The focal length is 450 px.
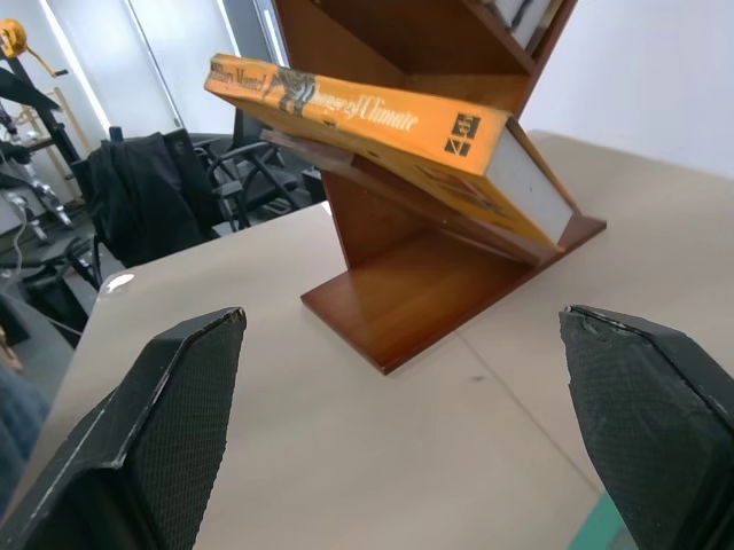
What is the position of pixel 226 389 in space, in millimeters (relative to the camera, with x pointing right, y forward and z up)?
(-27, 90, -23)

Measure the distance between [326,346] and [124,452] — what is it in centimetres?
36.9

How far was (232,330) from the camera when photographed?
0.310 ft

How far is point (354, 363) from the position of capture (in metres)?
0.393

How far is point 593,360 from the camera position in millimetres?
88

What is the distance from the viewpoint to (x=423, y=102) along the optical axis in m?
0.215

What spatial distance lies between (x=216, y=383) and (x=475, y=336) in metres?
0.328

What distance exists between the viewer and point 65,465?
0.057m

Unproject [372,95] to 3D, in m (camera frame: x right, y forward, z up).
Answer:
(0.006, 0.235, 0.093)

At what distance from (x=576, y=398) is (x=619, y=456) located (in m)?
0.018

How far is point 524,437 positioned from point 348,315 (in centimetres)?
20.2

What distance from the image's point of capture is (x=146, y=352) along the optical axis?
75 millimetres

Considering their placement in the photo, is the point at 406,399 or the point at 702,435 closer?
the point at 702,435

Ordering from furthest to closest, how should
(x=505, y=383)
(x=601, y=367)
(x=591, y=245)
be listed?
(x=591, y=245) > (x=505, y=383) > (x=601, y=367)

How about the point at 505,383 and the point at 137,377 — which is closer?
the point at 137,377

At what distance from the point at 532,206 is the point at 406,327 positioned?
179 millimetres

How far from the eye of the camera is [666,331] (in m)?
0.076

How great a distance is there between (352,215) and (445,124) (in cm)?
29.1

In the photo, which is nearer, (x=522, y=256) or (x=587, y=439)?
(x=587, y=439)

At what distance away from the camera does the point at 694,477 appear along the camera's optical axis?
60 millimetres

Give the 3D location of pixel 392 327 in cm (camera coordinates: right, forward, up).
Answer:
(2.9, 40.9, -4.8)

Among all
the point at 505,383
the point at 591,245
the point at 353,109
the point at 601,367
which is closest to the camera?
the point at 601,367

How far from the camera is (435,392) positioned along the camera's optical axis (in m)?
0.345
